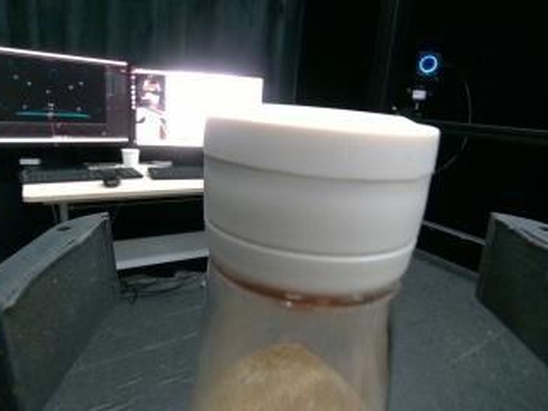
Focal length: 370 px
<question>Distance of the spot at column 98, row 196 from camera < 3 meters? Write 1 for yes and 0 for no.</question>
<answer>1</answer>
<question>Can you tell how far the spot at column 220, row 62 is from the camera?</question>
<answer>Around 2.2 meters</answer>
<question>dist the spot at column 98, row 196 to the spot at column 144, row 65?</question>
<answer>Around 0.8 meters</answer>
